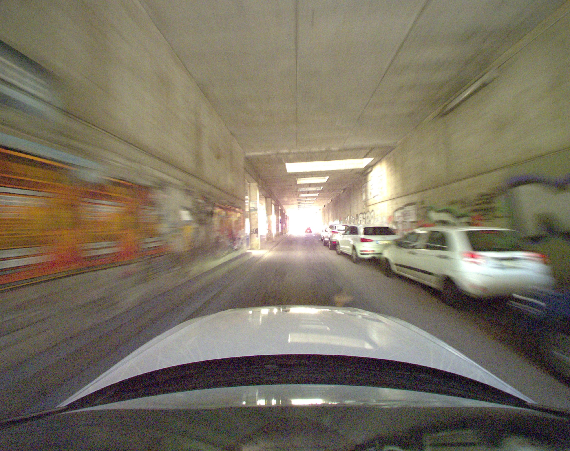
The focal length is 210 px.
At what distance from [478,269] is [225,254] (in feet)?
21.2

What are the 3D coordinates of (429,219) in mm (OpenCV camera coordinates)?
(5064, -177, 7666)

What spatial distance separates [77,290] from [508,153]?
799cm

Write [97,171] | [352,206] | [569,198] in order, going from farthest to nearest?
[352,206] → [569,198] → [97,171]

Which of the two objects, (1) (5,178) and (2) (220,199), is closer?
(1) (5,178)

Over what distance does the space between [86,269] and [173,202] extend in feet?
6.63

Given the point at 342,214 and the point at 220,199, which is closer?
the point at 220,199

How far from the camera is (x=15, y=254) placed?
6.01 feet

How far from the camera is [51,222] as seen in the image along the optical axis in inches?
82.6

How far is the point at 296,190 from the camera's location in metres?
20.2

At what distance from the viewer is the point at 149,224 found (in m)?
3.50

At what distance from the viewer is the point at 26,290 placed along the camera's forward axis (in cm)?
189

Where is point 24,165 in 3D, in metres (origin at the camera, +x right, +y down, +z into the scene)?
(-2.35, -0.52, 1.89)

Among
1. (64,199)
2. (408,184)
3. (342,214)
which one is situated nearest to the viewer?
(64,199)

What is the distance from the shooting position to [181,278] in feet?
14.4

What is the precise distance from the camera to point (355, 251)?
28.6ft

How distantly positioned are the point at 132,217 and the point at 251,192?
412 inches

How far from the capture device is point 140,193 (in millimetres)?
3306

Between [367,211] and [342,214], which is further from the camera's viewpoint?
[342,214]

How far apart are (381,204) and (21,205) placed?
12.5m

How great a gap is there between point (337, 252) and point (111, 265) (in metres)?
9.96

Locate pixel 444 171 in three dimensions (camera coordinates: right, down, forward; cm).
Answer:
(499, -166, 685)

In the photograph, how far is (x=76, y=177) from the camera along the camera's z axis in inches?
90.8
